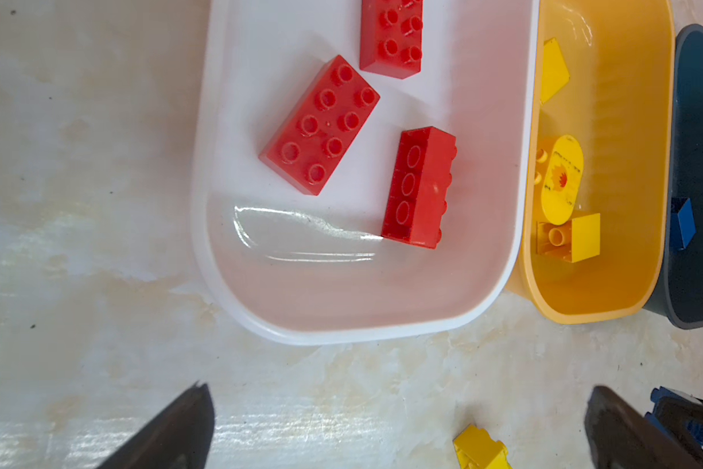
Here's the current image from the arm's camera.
Q1. in this photo, which way does the long red studded plastic brick seen at (427, 147) have to slide to end up at the red lego seen at (312, 140): right or left?
A1. Left.

Q2. With the gripper held still, toward which side of the image should the white plastic tub seen at (305, 274) be moved to come in line with it?
A2. Right.

Q3. Direction in the image for moving the red lego seen at (312, 140) to the white plastic tub seen at (305, 274)? Answer up or down.
A3. Down.

Q4. Will the fingertips go beyond the long red studded plastic brick seen at (427, 147) if the gripper is pushed forward 20 cm? Reply YES or NO.
A4. YES.

Q5. Which vertical direction in the frame gets the long red studded plastic brick seen at (427, 147) over to the white plastic tub seen at (305, 274)?
A5. Down.

